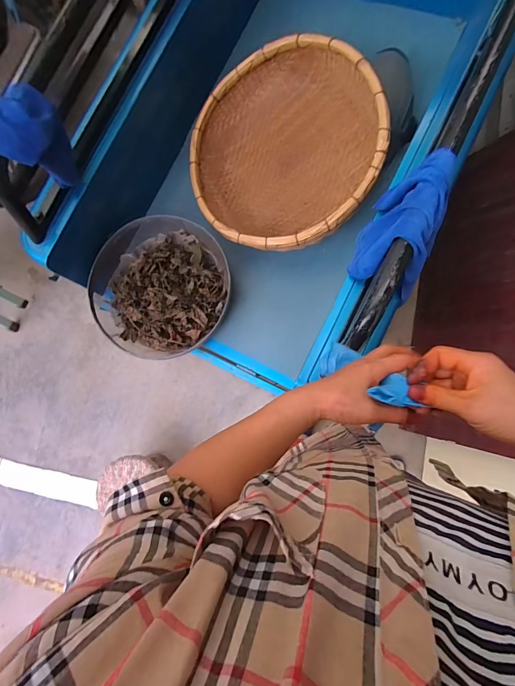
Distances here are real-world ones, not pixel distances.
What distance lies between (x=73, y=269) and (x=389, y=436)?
1139mm

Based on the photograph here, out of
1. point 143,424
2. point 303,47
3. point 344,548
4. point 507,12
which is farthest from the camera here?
point 143,424

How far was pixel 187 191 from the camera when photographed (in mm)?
1061

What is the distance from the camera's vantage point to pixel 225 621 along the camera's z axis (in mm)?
173

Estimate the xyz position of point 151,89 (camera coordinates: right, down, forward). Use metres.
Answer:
(-0.291, -0.694, 0.921)

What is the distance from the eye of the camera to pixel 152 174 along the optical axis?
1018mm

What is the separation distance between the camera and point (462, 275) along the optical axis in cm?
111.9

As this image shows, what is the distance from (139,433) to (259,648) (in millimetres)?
1291

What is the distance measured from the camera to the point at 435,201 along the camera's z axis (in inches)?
19.97

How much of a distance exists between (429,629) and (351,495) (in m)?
0.09

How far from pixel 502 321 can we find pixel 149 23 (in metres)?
1.24

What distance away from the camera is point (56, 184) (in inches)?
31.60

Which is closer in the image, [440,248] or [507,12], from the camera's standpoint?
[507,12]

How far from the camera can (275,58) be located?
90.4 cm

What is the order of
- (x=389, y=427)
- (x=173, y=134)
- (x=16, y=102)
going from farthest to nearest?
(x=389, y=427)
(x=173, y=134)
(x=16, y=102)

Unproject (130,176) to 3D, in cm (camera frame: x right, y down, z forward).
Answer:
(-35.6, -46.7, 94.3)

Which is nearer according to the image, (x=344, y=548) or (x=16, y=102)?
(x=344, y=548)

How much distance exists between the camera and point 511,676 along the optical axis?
0.16m

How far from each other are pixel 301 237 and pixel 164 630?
30.31 inches

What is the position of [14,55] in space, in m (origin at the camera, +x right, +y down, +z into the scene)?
(-0.900, -1.065, 1.245)

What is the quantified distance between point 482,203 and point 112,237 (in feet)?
3.89

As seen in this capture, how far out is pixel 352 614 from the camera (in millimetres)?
173

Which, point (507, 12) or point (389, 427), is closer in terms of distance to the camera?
point (507, 12)
